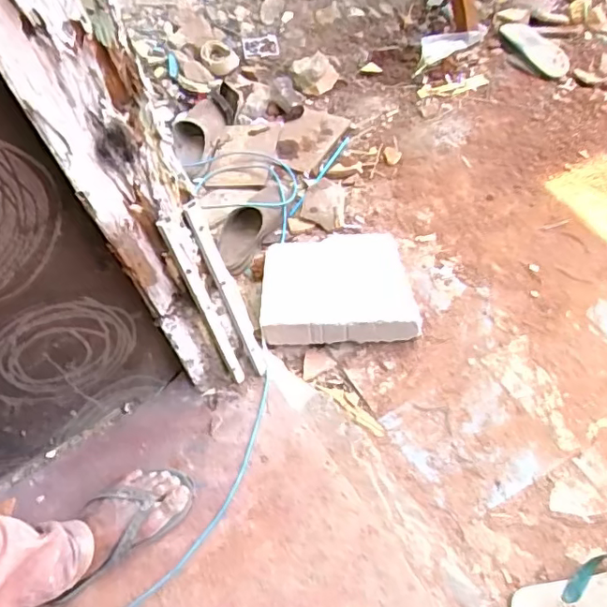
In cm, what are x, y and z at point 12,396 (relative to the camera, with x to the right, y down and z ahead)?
(-42.3, 13.6, 80.4)

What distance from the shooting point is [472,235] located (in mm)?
1146

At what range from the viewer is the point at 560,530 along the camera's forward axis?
2.601 ft

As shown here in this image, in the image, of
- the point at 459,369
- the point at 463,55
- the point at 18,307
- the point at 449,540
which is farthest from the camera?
the point at 463,55

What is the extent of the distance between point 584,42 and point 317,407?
4.577 ft

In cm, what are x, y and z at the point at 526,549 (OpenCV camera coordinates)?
(31.6, 34.7, 78.0)

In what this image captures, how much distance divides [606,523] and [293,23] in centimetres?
162.4

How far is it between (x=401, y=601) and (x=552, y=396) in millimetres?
410

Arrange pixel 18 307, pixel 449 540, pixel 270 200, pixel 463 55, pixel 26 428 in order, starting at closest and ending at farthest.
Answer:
pixel 18 307
pixel 449 540
pixel 26 428
pixel 270 200
pixel 463 55

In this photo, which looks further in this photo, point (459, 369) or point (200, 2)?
point (200, 2)

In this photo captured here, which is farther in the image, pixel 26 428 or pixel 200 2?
pixel 200 2

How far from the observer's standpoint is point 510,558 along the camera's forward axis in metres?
0.770

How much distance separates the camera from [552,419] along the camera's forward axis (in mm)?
890

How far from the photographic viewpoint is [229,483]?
866mm

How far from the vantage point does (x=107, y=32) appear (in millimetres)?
490

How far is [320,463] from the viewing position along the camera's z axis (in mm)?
870

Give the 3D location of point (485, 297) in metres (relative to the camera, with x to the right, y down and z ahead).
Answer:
(0.342, -0.011, 1.036)

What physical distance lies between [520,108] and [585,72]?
230 millimetres

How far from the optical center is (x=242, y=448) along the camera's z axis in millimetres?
898

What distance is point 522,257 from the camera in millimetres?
1112

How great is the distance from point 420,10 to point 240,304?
1.398m

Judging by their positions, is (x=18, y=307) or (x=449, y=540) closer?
(x=18, y=307)

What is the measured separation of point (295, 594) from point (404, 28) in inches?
63.93
